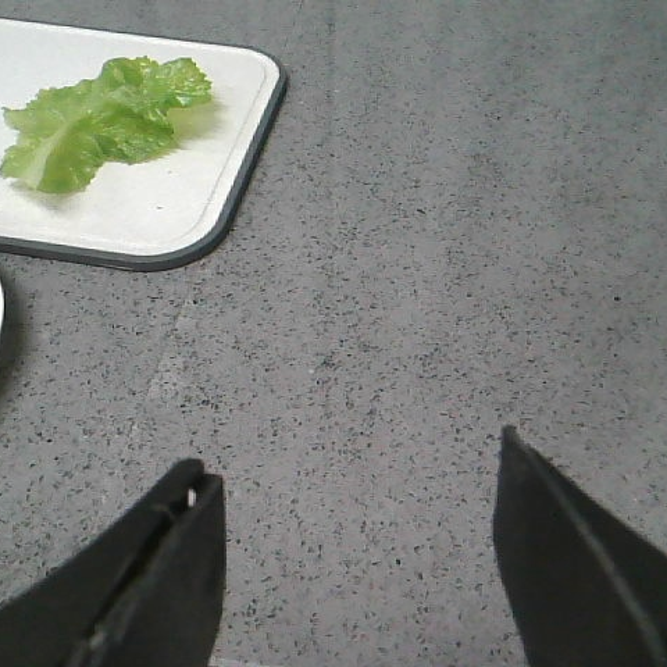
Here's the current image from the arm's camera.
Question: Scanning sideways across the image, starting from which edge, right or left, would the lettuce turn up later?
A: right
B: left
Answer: A: right

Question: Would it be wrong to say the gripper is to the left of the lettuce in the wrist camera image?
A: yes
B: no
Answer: A: yes

